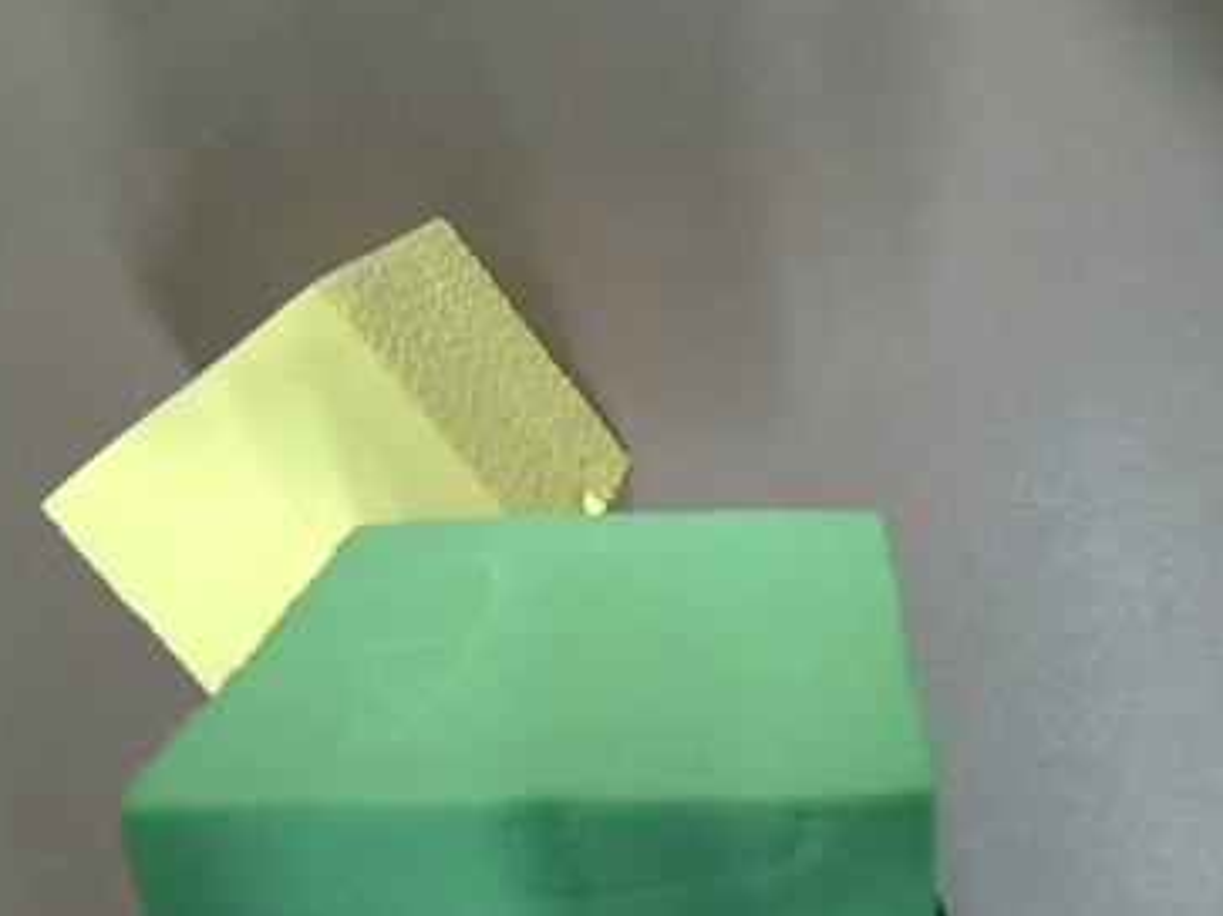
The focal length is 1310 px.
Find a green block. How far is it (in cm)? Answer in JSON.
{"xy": [530, 867], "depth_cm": 9.3}
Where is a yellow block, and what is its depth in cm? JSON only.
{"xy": [395, 395], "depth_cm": 19.3}
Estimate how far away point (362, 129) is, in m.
0.24
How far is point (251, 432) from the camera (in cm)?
19.7
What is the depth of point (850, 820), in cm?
9.0
